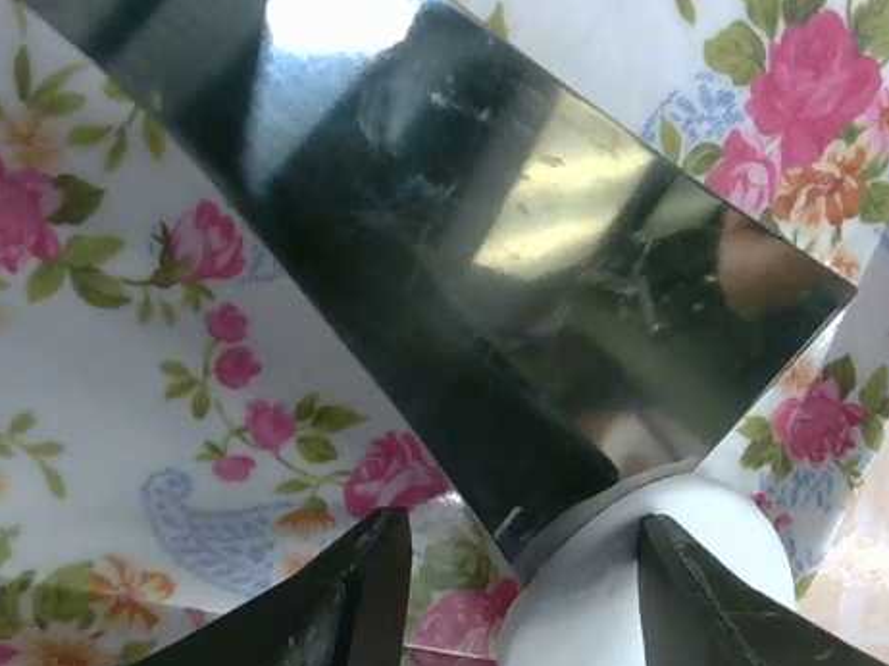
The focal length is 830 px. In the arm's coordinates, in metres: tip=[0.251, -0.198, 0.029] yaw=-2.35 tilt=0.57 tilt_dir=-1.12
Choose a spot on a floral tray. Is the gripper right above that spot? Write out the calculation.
Floral tray: pixel (43, 424)
Spot straight below the gripper: (518, 537)
Offset right in the image ≈ -0.078 m
Offset up in the image ≈ 0.023 m
Image right, in the arm's axes = (cos(yaw), sin(yaw)) = (cos(-2.35), sin(-2.35)) = (-0.703, -0.711)
Image up, in the arm's axes = (-sin(yaw), cos(yaw)) = (0.711, -0.703)
Move = offset right × image right + offset up × image up = -0.078 × (-0.703, -0.711) + 0.023 × (0.711, -0.703) = (0.071, 0.039) m
Target = tip + move = (0.251, -0.198) + (0.071, 0.039) = (0.322, -0.159) m
Length of the move = √(0.071² + 0.039²) = 0.081 m
Lined up (within 0.02 m)? 0.081 ≥ 0.02, so no
